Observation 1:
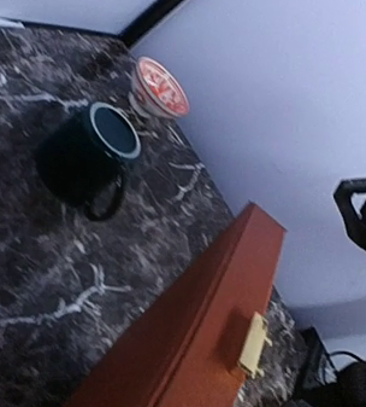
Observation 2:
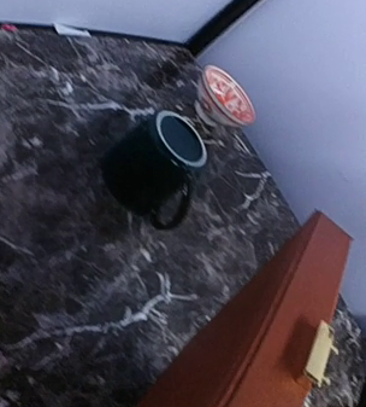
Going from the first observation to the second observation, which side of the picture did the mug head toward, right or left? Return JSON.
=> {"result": "right"}
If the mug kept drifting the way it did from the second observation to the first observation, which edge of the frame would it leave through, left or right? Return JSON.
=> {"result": "left"}
